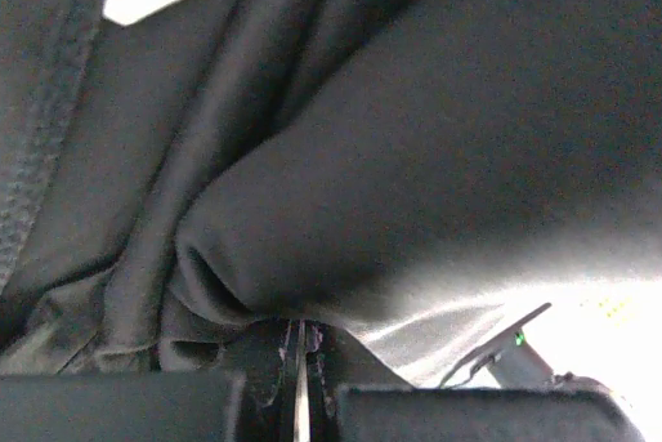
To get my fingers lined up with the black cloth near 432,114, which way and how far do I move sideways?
Roughly 1.0 inches right.

